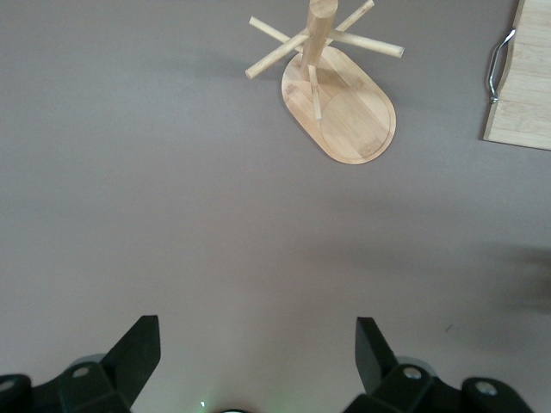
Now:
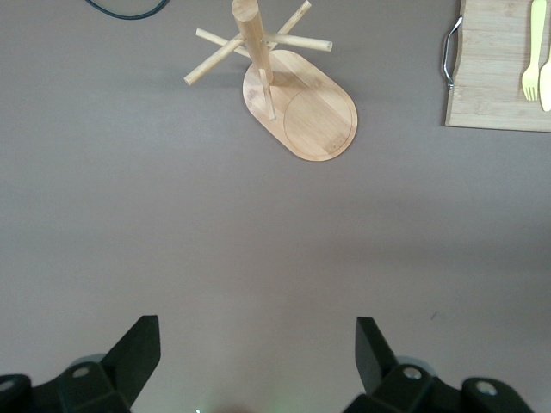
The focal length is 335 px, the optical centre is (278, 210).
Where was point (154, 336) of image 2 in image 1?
on the gripper
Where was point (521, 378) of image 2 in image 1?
[527, 396]
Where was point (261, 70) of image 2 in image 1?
[310, 66]
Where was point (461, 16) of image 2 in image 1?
[514, 29]
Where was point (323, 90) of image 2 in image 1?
[364, 92]
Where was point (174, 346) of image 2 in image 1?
[184, 337]
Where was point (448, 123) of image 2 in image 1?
[486, 137]
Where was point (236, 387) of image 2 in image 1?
[243, 383]
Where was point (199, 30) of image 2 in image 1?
[253, 19]
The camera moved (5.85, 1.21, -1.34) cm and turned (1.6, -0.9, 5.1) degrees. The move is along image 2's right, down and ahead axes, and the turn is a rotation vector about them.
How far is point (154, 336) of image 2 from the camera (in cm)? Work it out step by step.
Same point in image 1: it moves with the camera, so can't triangulate
Depth ≈ 14.7 cm
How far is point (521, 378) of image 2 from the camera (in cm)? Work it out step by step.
Same point in image 1: (527, 396)
Lens distortion: small
Corrected for the turn = (527, 396) rotated by (-1.6, 0.9, -5.1) degrees = (556, 387)
Shift in x = 556 - 521 = 35 px
Pixels from centre = 556 - 278 = 278 px
Depth = (focal length * move right - pixels from centre * move ahead) / shift = (335 * 5.85 - 278 * (-1.34)) / 35 = (1959.75 - (-372.52)) / 35 = 2332.27 / 35 = 66.6 cm
